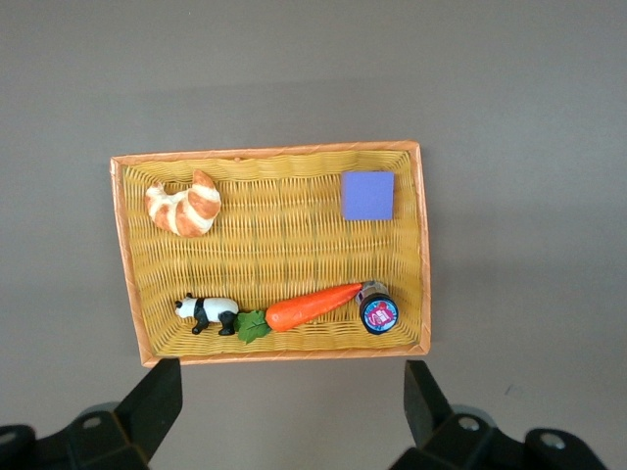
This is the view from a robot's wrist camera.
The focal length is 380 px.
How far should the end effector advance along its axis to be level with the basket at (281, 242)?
~38.9 centimeters

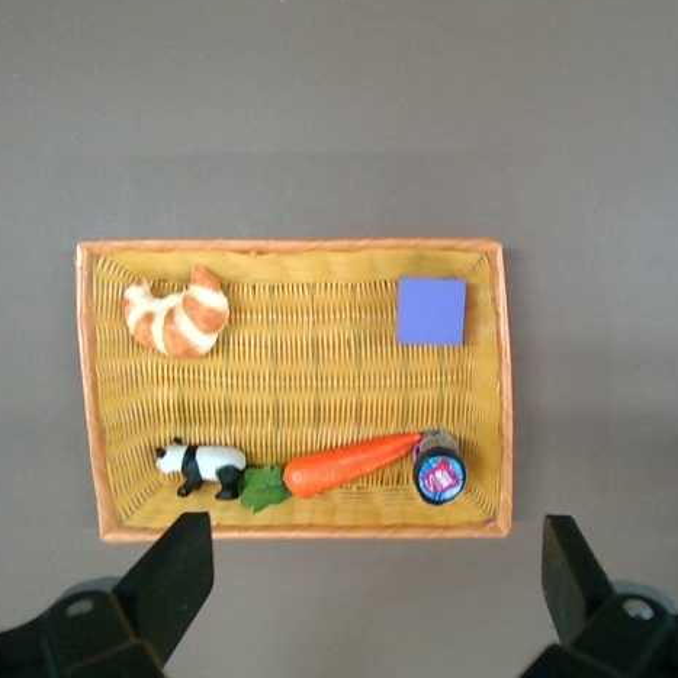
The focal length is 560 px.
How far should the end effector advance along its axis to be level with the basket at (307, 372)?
~41.9 centimeters

